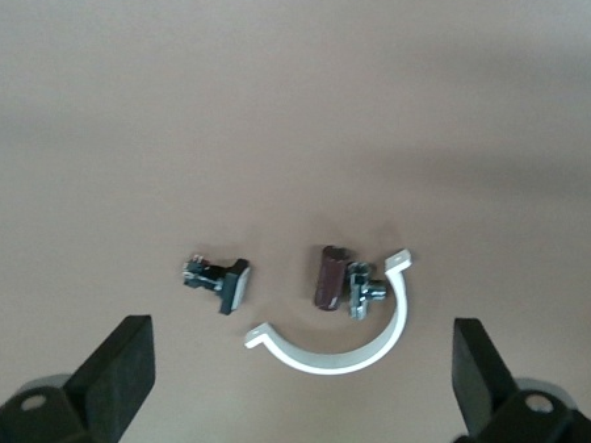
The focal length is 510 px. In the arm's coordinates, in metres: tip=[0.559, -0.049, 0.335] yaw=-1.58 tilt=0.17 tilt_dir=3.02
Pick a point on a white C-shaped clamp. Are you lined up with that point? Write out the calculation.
White C-shaped clamp: pixel (309, 362)
Going straight down, the gripper lands at: (330, 130)
Gap right in the picture ≈ -0.030 m
Gap up in the picture ≈ -0.257 m
Picture right, in the arm's axes = (cos(yaw), sin(yaw)) = (cos(-1.58), sin(-1.58)) = (-0.009, -1.000)
Picture up, in the arm's axes = (-sin(yaw), cos(yaw)) = (1.000, -0.009)
Move = gap right × picture right + gap up × picture up = -0.030 × (-0.009, -1.000) + (-0.257) × (1.000, -0.009) = (-0.257, 0.032) m
Target = tip + move = (0.559, -0.049) + (-0.257, 0.032) = (0.302, -0.017) m
Length of the move = √((-0.257)² + 0.032²) = 0.259 m
Lined up (within 0.02 m)? 0.259 ≥ 0.02, so no
